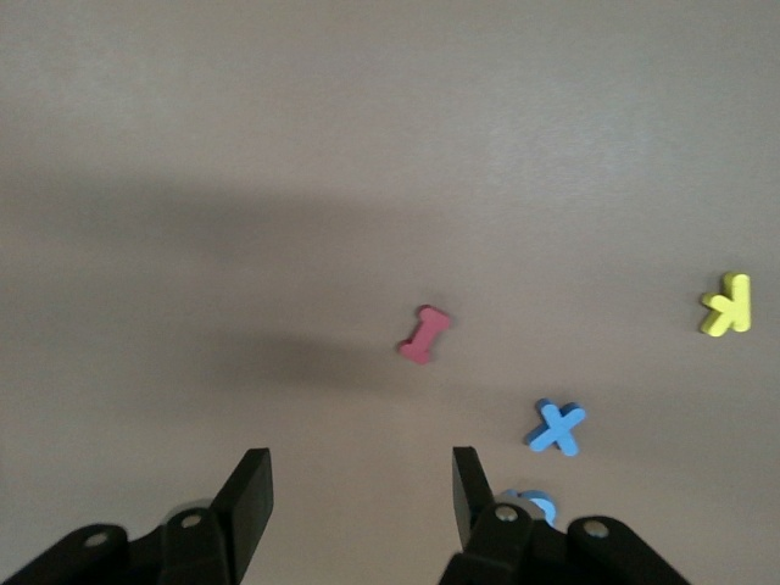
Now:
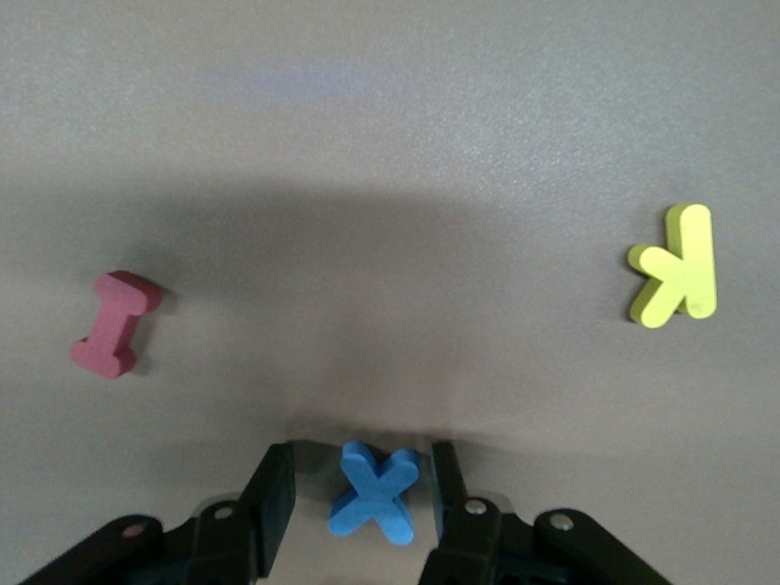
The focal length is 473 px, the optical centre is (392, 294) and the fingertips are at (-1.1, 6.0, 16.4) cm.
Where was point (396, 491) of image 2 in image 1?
[571, 425]
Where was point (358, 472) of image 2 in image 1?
[551, 414]
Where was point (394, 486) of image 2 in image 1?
[570, 423]
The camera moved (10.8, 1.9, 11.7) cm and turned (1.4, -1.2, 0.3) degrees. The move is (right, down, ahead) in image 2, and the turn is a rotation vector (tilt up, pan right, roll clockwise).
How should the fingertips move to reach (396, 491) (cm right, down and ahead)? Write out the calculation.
Match in image 1: (571, 425)
Lens distortion: small
Corrected for the turn = (571, 425) rotated by (-1.4, 1.2, -0.3) degrees = (584, 438)
Shift in x = 584 - 396 = 188 px
Pixels from centre = 584 - 392 = 192 px
Depth = (focal length × move right - pixels from centre × move ahead) / shift = (473 × 10.8 - 192 × 11.7) / 188 = (5108.4 - 2246.4) / 188 = 2862 / 188 = 15.2 cm
Right of the camera = (x - centre x) × depth / focal length = (396 - 392) × 15.2 / 473 = 0.1 cm
Down from the camera = (y - centre y) × depth / focal length = (491 - 294) × 15.2 / 473 = 6.3 cm
Offset = (right, down, depth) - fingertips = (0.1, 6.3, 15.2) - (-1.1, 6.0, 16.4) = (1.2, 0.3, -1.2) cm
Would closing now pinch that exact spot? yes
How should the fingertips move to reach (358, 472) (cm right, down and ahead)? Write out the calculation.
Match in image 1: (551, 414)
Lens distortion: small
Corrected for the turn = (551, 414) rotated by (-1.4, 1.2, -0.3) degrees = (564, 426)
Shift in x = 564 - 358 = 206 px
Pixels from centre = 564 - 392 = 172 px
Depth = (focal length × move right - pixels from centre × move ahead) / shift = (473 × 10.8 - 172 × 11.7) / 206 = (5108.4 - 2012.4) / 206 = 3096 / 206 = 15.0 cm
Right of the camera = (x - centre x) × depth / focal length = (358 - 392) × 15.0 / 473 = -1.1 cm
Down from the camera = (y - centre y) × depth / focal length = (472 - 294) × 15.0 / 473 = 5.6 cm
Offset = (right, down, depth) - fingertips = (-1.1, 5.6, 15.0) - (-1.1, 6.0, 16.4) = (0.0, -0.4, -1.4) cm
Would closing now pinch that exact spot? yes
